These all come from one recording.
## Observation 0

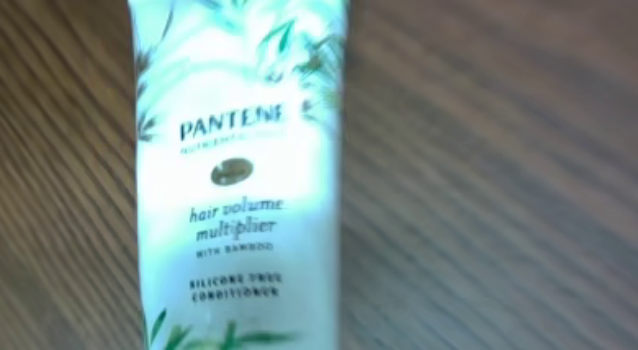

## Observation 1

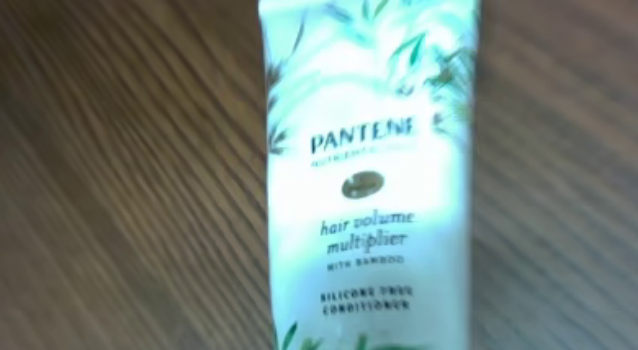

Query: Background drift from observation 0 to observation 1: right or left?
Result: right
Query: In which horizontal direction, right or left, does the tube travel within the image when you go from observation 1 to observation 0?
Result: left
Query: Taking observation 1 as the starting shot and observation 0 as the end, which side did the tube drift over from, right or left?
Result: right
